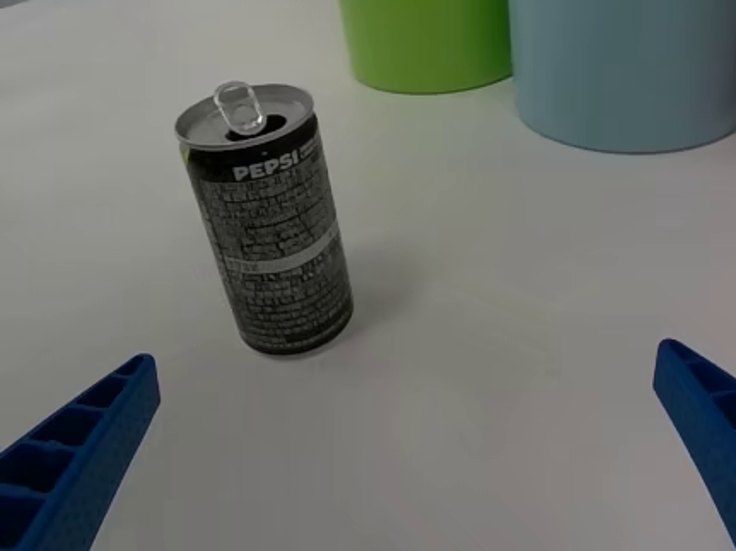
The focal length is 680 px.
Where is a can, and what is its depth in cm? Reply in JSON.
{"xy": [260, 181], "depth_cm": 23.8}
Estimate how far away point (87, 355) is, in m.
0.296
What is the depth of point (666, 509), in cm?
20.6
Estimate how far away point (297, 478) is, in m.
0.231
